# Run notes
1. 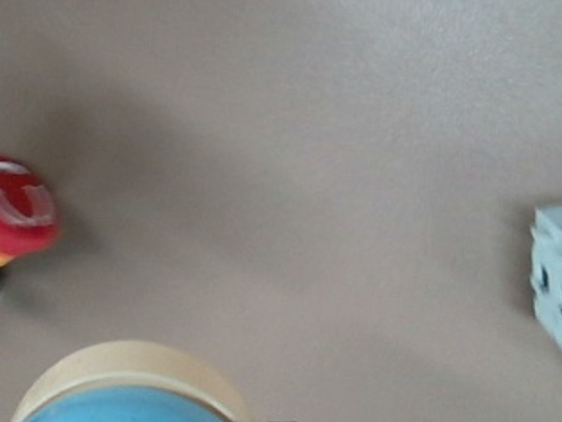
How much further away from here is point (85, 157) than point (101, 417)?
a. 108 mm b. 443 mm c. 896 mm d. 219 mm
a

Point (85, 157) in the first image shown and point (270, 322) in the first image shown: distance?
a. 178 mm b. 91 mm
b

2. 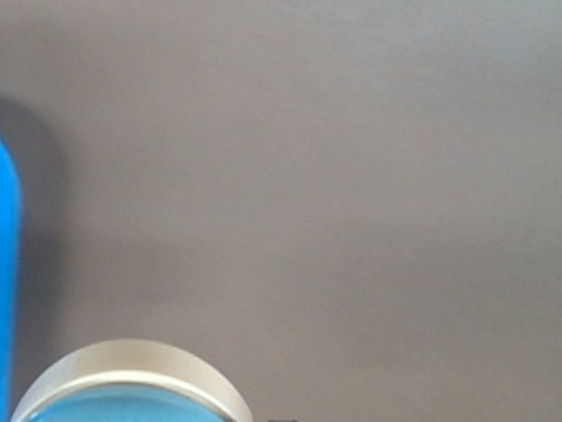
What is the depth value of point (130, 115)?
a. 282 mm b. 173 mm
a

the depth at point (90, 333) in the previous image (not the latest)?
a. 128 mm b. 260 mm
b

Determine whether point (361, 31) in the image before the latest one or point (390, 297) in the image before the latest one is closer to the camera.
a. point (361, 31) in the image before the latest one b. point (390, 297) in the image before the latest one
a

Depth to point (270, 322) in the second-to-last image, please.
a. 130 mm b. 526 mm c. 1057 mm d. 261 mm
d

